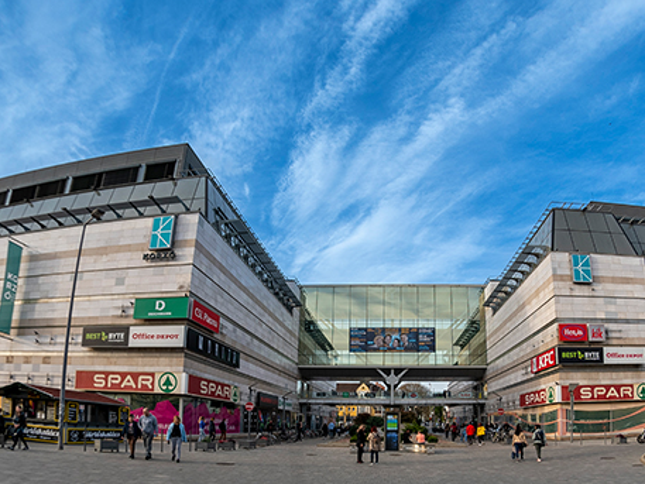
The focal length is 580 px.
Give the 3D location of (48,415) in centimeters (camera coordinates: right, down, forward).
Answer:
(-1365, 876, 3038)

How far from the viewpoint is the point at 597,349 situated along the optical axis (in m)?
44.5

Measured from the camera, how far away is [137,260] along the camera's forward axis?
43.0 metres

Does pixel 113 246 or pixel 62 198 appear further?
pixel 62 198

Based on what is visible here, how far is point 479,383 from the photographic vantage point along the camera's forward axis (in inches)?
3044

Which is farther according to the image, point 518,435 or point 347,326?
point 347,326

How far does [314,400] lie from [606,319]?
133 ft

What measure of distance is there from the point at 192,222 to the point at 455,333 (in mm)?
42694

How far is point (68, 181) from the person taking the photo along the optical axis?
5583 cm

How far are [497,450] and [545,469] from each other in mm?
13551

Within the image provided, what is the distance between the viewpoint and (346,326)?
245 ft

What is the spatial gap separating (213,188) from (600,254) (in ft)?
109

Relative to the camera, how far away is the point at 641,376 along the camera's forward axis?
1762 inches

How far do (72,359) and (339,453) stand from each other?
21.8 meters

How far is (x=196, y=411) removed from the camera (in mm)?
41883

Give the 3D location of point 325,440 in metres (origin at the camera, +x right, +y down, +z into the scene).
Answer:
(0.34, 18.15, 52.38)

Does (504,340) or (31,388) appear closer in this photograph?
(31,388)

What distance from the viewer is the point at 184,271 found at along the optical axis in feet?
135

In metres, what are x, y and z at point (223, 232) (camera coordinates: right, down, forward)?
(-8.10, -0.80, 49.12)

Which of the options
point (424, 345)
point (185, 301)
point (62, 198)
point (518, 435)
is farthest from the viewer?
point (424, 345)

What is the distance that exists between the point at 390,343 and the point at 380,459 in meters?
45.1

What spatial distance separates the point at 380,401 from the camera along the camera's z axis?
6737 centimetres

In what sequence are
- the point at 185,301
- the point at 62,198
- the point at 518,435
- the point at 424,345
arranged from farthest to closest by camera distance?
the point at 424,345 → the point at 62,198 → the point at 185,301 → the point at 518,435
